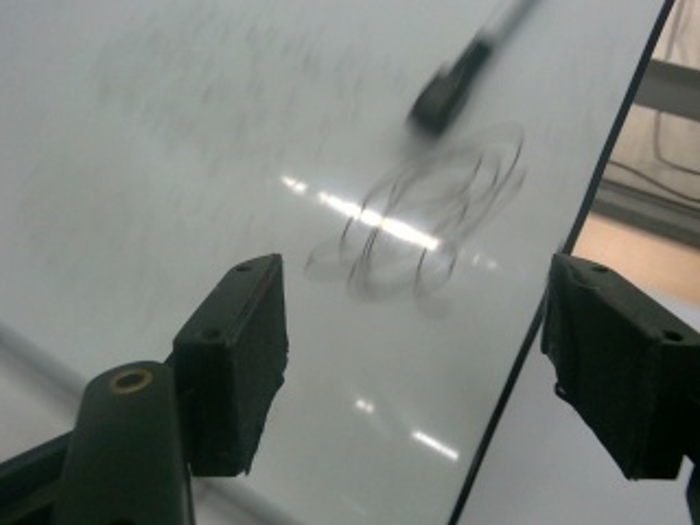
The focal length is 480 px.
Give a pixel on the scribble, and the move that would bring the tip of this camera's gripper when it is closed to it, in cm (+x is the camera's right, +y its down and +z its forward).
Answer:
(425, 219), offset (1.7, -2.4, 8.7)

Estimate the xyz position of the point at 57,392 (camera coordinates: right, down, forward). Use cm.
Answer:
(-16.5, 7.4, 27.7)

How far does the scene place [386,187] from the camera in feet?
0.68

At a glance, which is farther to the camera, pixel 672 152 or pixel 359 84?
pixel 672 152

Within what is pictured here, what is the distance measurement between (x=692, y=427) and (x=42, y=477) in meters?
0.09

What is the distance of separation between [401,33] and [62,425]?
0.27 m

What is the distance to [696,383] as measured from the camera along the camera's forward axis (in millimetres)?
65

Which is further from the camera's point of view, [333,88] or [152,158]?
[152,158]

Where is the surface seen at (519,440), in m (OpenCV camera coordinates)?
(0.094, 0.099, 0.259)

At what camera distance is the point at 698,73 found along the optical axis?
4.246 feet

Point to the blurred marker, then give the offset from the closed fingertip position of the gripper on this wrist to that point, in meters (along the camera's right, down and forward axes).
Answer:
[458,75], offset (0.032, -0.087, 0.090)

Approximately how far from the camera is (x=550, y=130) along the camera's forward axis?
0.19 meters

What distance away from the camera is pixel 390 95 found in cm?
21.3

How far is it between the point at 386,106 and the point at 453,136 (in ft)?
0.12

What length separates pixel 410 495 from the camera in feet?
0.60

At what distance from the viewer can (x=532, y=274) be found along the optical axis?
18.1 centimetres

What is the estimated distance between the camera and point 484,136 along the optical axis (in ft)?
0.65

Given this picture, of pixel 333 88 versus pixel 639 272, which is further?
pixel 639 272

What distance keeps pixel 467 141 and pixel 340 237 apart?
68mm
